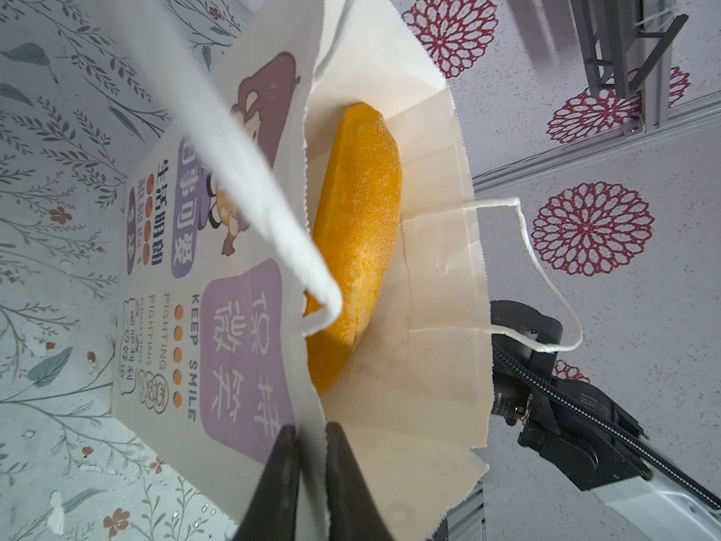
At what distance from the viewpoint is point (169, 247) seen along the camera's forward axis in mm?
172

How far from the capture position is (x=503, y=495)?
81.0cm

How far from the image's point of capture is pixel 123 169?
0.280 m

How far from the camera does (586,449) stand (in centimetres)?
31.0

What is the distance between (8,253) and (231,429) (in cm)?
26.4

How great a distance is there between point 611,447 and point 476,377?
0.711 ft

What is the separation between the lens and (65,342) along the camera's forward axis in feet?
0.749

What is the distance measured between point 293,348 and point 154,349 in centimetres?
14.9

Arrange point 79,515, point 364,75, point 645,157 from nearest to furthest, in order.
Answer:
1. point 364,75
2. point 79,515
3. point 645,157

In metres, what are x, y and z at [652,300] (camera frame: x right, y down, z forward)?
(0.581, 0.057, 0.704)

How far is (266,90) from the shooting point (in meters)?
0.107

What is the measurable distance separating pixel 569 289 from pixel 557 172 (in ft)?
0.913

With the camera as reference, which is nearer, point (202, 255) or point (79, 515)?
point (202, 255)

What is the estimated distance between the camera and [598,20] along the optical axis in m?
0.395

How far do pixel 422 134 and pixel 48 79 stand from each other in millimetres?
345

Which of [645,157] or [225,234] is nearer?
[225,234]

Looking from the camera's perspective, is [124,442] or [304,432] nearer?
[304,432]

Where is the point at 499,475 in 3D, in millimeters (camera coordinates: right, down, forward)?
(337, 480, 819)

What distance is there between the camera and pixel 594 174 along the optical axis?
796mm

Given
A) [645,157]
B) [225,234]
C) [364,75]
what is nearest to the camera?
[225,234]

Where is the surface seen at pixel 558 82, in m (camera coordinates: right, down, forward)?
(0.369, -0.335, 0.632)

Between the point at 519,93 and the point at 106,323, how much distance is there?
2.539 feet

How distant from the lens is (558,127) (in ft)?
2.461
